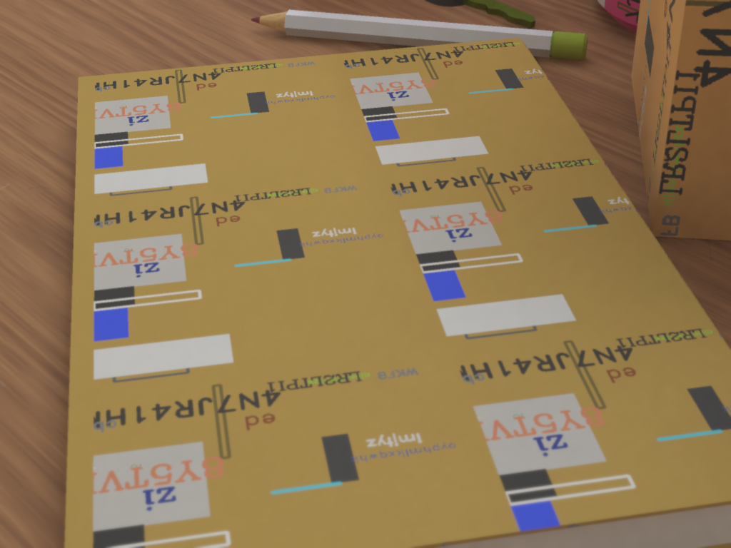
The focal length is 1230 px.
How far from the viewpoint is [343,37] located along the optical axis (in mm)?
427

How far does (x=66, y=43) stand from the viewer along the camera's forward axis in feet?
1.414

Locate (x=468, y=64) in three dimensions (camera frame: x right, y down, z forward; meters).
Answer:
(0.032, -0.064, 0.379)

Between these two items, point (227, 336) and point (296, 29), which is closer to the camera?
point (227, 336)

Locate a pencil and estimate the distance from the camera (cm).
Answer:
(420,32), 41.9 cm

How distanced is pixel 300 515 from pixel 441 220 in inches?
4.10

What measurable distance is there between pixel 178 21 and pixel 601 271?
22.0cm

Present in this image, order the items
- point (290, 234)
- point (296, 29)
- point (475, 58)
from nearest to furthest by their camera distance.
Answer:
point (290, 234) < point (475, 58) < point (296, 29)

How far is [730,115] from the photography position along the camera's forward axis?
0.992ft

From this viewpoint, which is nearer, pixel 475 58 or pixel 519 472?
pixel 519 472

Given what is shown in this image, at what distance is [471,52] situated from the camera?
0.386m

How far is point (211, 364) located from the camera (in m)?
0.262

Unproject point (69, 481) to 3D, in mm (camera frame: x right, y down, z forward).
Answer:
(-56, 39, 234)

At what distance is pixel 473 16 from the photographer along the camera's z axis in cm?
44.5

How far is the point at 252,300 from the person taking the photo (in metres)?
0.280

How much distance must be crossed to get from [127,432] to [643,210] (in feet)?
0.529

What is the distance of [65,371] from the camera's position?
28.4 centimetres

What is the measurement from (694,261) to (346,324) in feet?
0.329
